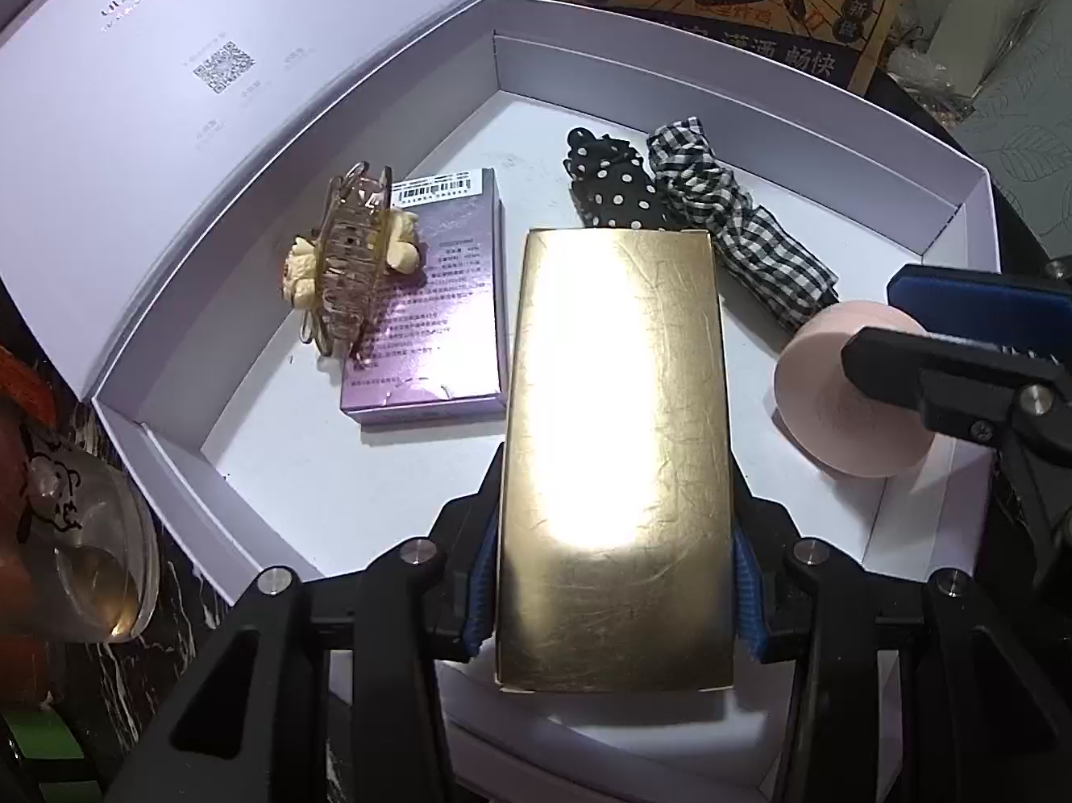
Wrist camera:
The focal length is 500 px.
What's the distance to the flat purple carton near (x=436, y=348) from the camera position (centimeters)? 14.0
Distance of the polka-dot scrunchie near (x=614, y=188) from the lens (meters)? 0.160
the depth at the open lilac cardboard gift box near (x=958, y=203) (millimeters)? 155
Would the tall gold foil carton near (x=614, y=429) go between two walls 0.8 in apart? No.
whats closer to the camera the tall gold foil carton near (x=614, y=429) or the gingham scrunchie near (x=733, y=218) tall gold foil carton
